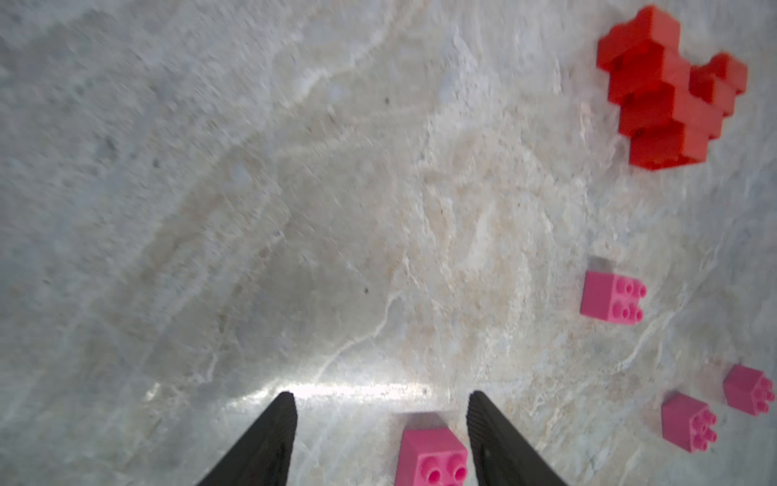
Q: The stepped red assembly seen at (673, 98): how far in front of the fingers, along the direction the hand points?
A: 14.0 cm
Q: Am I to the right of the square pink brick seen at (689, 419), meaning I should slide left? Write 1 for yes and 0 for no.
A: 0
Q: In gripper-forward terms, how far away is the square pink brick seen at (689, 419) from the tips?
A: 8.3 cm
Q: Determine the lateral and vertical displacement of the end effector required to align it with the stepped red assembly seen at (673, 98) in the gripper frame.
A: 19.3 cm right, then 8.9 cm up
